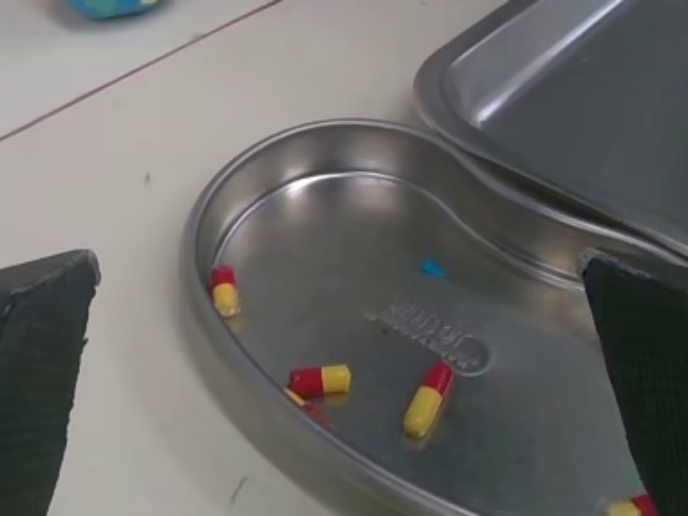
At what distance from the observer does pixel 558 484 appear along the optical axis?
0.627 feet

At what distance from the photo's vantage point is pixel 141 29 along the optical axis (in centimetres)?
35.8

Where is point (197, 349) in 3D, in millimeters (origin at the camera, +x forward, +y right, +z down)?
(220, -45, 28)

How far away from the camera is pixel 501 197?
244 mm

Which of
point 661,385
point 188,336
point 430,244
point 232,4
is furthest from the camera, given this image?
point 232,4

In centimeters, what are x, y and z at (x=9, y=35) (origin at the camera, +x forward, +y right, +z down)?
(35.8, -17.8, -11.9)

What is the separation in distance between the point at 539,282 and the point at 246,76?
16.5cm

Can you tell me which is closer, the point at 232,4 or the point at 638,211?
the point at 638,211

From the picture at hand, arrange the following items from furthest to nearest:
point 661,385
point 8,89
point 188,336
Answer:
point 8,89 → point 188,336 → point 661,385

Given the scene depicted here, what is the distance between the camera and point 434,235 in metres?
0.255

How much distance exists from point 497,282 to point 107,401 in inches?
5.08

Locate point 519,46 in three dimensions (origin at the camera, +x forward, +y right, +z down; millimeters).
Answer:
(321, 78, -95)

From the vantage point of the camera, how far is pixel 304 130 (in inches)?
10.50

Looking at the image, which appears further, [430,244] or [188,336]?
[430,244]

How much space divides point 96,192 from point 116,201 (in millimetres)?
11

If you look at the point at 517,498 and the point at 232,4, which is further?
the point at 232,4

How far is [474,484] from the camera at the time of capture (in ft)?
0.627

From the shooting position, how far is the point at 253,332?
0.737 feet

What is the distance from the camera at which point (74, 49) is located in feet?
1.132

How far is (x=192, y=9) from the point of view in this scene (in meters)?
0.371

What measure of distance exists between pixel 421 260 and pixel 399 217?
0.070 ft

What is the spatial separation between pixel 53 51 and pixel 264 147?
0.519ft

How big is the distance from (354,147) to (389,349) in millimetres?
86
